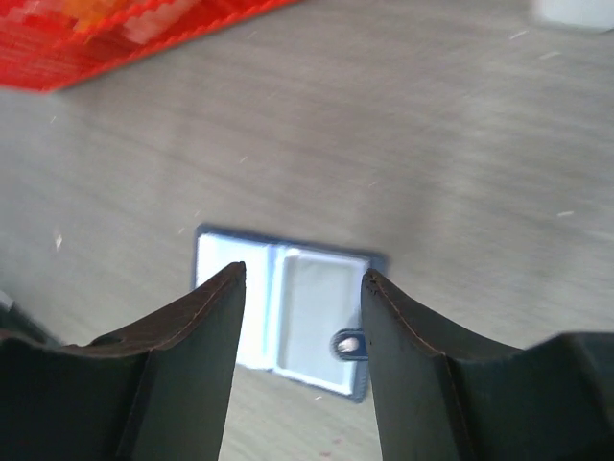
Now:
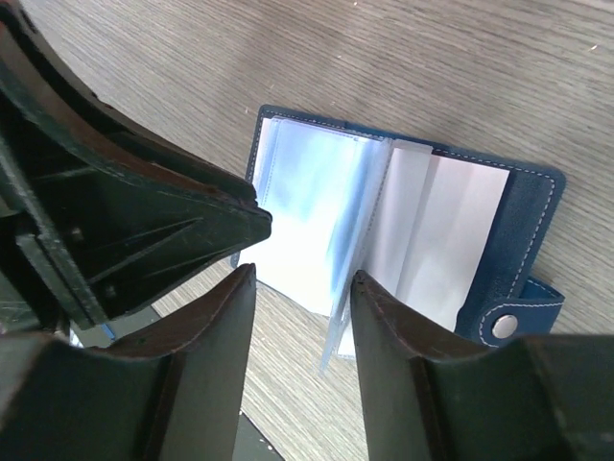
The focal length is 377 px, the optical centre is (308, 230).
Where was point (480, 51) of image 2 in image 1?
[316, 187]
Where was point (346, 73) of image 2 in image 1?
[243, 203]
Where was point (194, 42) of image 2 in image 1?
[134, 186]
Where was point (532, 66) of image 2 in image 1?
[345, 194]
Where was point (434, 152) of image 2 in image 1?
[303, 248]
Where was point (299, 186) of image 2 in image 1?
hidden
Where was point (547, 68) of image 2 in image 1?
[352, 195]
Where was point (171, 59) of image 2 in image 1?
[117, 198]
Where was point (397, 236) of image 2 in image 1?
[291, 305]
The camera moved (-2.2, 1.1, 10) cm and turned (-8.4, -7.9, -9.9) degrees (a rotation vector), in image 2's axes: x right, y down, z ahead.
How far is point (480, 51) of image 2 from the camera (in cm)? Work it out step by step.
Match in image 1: (316, 187)
Lens distortion: small
Without the rotation = (316, 187) rotated by (8.4, 7.9, 9.9) degrees = (382, 136)
Parallax in x = 382 - 480 = -98 px
Pixels from centre = 382 - 308 = 74 px
Depth = (focal length × move right - pixels from centre × move ahead) / parallax = (377 × (-2.2) - 74 × 10) / (-98) = (-829.4 - 740) / (-98) = -1569.4 / (-98) = 16.0 cm
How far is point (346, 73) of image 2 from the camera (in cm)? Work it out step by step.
Match in image 1: (243, 203)
Lens distortion: small
Without the rotation = (243, 203) rotated by (8.4, 7.9, 9.9) degrees = (305, 141)
Parallax in y = 141 - 73 = 68 px
Pixels from centre = 141 - 230 = -89 px
Depth = (focal length × move down - pixels from centre × move ahead) / parallax = (377 × 1.1 - (-89) × 10) / 68 = (414.7 - (-890)) / 68 = 1304.7 / 68 = 19.2 cm
